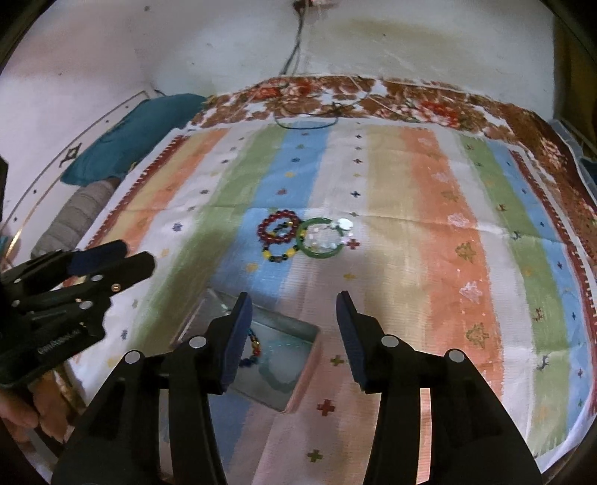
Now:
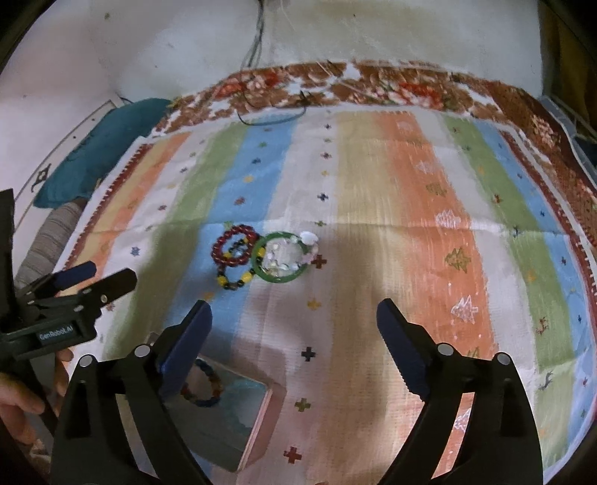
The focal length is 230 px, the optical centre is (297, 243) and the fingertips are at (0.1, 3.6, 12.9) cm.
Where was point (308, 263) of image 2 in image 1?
[344, 244]
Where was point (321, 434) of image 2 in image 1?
[352, 387]
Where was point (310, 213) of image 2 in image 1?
[345, 206]
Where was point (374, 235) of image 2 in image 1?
[398, 227]
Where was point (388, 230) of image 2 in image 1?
[409, 224]
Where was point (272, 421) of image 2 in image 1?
[310, 374]
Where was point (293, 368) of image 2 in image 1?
[330, 328]
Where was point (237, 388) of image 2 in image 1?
[281, 346]
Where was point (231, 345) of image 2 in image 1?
[275, 308]
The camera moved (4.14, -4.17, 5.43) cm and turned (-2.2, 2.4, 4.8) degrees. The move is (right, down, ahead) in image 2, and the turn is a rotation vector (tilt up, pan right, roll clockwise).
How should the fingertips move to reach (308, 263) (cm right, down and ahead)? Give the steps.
In image 1: (344, 244)
Lens distortion: small
Corrected for the turn = (344, 244) rotated by (2.2, -2.4, -4.8) degrees = (334, 232)
Parallax in y = 232 - 263 = -31 px
Pixels from centre = 232 - 243 = -11 px
Depth = (focal length · move down - pixels from centre · move ahead) / parallax = (230 · (-4.17) - (-11) · 5.43) / (-31) = (-959.1 - (-59.73)) / (-31) = -899.37 / (-31) = 29.0 cm
Right of the camera = (x - centre x) · depth / focal length = (308 - 297) · 29.0 / 230 = 1.4 cm
Down from the camera = (y - centre y) · depth / focal length = (263 - 243) · 29.0 / 230 = 2.5 cm
Offset = (right, down, depth) - fingertips = (1.4, 2.5, 29.0) - (0.1, 3.6, 12.9) = (1.3, -1.1, 16.1) cm
Between the fingers? no
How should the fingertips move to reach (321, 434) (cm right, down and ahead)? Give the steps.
In image 1: (352, 387)
Lens distortion: too large to triangulate
Estimated depth ≈ 16.6 cm
Right of the camera ≈ 2.3 cm
Down from the camera ≈ 18.6 cm
Offset = (right, down, depth) - fingertips = (2.3, 18.6, 16.6) - (0.1, 3.6, 12.9) = (2.2, 15.0, 3.7) cm
Between the fingers? no
